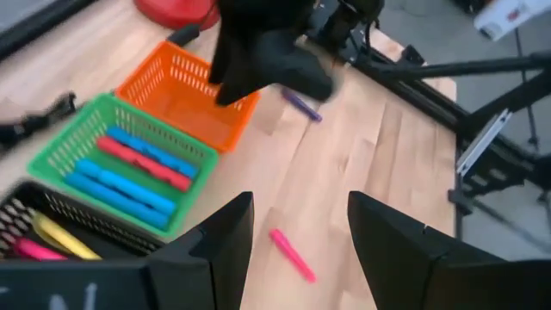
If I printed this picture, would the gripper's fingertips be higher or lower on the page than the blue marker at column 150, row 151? lower
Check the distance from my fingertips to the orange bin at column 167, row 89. about 0.367 m
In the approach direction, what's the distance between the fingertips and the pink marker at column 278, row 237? about 0.220 m
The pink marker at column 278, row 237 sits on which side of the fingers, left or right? left
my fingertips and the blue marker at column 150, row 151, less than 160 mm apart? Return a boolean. false
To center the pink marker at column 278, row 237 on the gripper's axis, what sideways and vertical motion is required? 0.010 m left; 0.174 m down
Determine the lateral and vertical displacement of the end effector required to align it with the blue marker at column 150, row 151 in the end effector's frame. 0.171 m left; 0.056 m down
